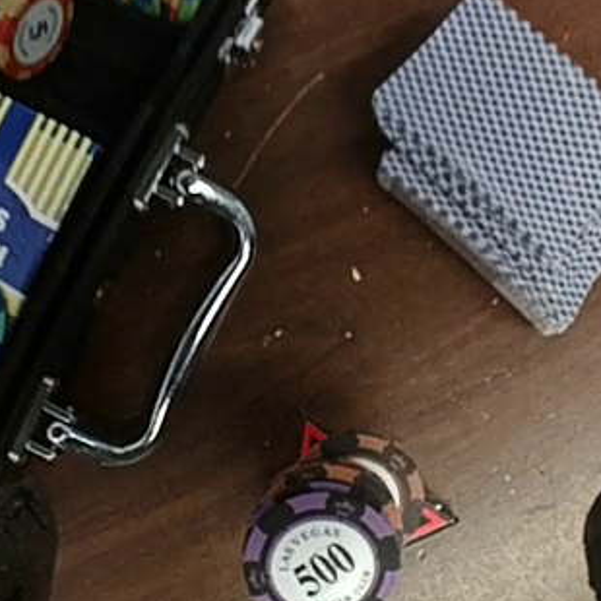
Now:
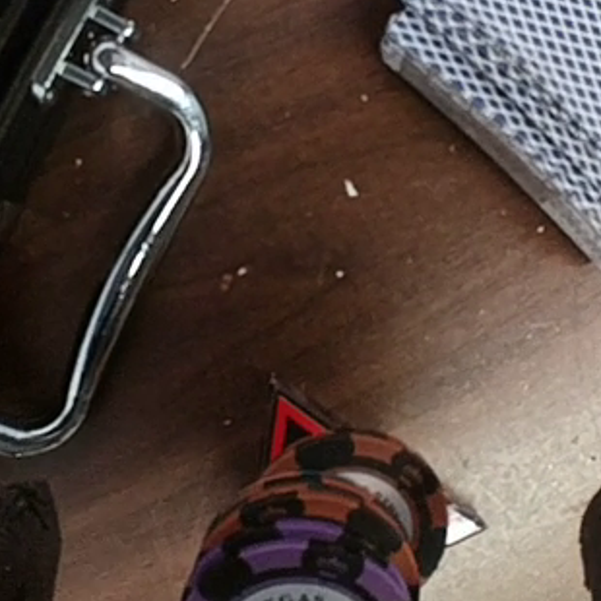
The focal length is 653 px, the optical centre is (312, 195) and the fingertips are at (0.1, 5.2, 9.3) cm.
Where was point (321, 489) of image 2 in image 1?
[337, 464]
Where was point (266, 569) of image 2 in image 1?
[303, 510]
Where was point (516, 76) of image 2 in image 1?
[471, 194]
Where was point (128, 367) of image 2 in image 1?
[195, 401]
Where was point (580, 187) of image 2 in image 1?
[517, 269]
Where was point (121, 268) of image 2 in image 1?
[192, 331]
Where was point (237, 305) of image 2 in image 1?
[274, 357]
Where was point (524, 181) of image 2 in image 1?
[478, 267]
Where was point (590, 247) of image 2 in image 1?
[528, 313]
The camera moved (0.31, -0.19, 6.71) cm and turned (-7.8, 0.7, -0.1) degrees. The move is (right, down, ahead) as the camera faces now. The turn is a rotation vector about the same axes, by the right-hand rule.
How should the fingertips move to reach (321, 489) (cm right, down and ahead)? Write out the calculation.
Match in image 1: (337, 464)
Lens distortion: significant, but it mostly cancels in the depth
Without the rotation = (337, 464) rotated by (7.8, -0.7, 0.1) degrees = (328, 365)
Shift in y = 365 - 489 = -124 px
Pixels from centre = 365 - 195 = 170 px
Depth = (focal length * move down - pixels from centre * move ahead) / shift = (653 * (-0.19) - 170 * 6.71) / (-124) = (-124.07 - 1140.7) / (-124) = -1264.77 / (-124) = 10.2 cm
Right of the camera ~ 0.1 cm
Down from the camera ~ 4.9 cm
Offset = (right, down, depth) - fingertips = (0.1, 4.9, 10.2) - (0.1, 5.2, 9.3) = (0.0, -0.3, 0.9) cm
Between the fingers? maybe
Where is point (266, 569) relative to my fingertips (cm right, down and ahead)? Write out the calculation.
Match in image 1: (303, 510)
Lens distortion: significant, but it mostly cancels in the depth
Without the rotation = (303, 510) rotated by (7.8, -0.7, 0.1) degrees = (295, 407)
Shift in y = 407 - 569 = -162 px
Pixels from centre = 407 - 195 = 212 px
Depth = (focal length * move down - pixels from centre * move ahead) / shift = (653 * (-0.19) - 212 * 6.71) / (-162) = (-124.07 - 1422.52) / (-162) = -1546.59 / (-162) = 9.5 cm
Right of the camera ~ -0.8 cm
Down from the camera ~ 6.1 cm
Offset = (right, down, depth) - fingertips = (-0.8, 6.1, 9.5) - (0.1, 5.2, 9.3) = (-0.9, 0.9, 0.2) cm
Between the fingers? yes
